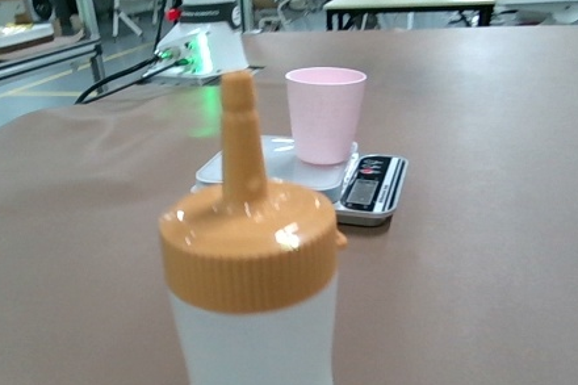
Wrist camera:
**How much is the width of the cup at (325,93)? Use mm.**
66 mm

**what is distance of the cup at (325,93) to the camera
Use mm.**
460 mm

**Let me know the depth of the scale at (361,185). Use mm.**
499 mm

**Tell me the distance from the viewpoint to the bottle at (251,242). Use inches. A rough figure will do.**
5 in

